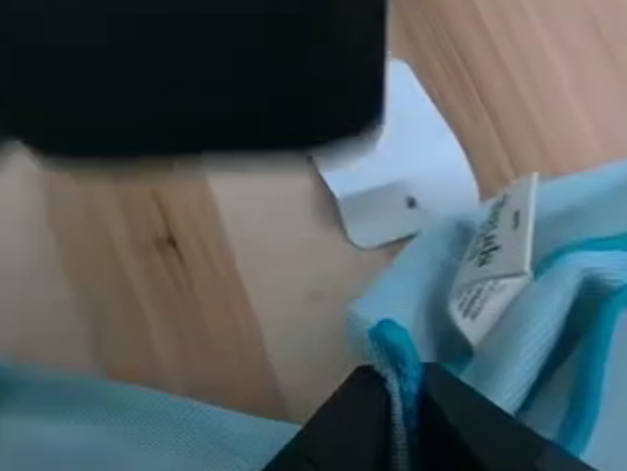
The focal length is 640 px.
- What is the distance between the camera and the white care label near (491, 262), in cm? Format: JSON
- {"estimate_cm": 14.3}
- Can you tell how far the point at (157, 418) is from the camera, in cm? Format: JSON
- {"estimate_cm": 13.5}
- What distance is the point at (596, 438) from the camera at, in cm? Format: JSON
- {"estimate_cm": 13.8}
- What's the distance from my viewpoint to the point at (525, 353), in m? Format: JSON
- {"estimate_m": 0.134}
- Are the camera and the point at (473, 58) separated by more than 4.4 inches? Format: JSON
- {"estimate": true}
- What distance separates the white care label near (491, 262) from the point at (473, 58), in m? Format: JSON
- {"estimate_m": 0.063}
